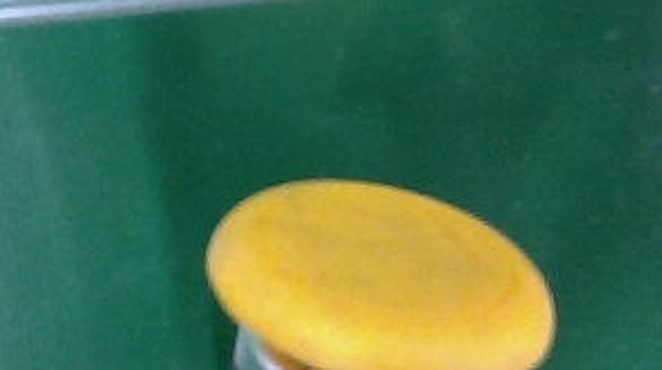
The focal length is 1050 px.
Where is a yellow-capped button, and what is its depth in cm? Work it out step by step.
Pixel: (380, 289)
Endpoints: (213, 234), (547, 346)
Apparent size = √((547 − 213)² + (346 − 234)²) = 352 px
Physical size ≈ 4.5 cm
Depth = focal length × physical size ÷ apparent size = 1050 × 4.5 ÷ 352 = 13.4 cm
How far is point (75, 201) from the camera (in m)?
0.16
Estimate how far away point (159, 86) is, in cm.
15.8
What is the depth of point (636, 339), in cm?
17.6
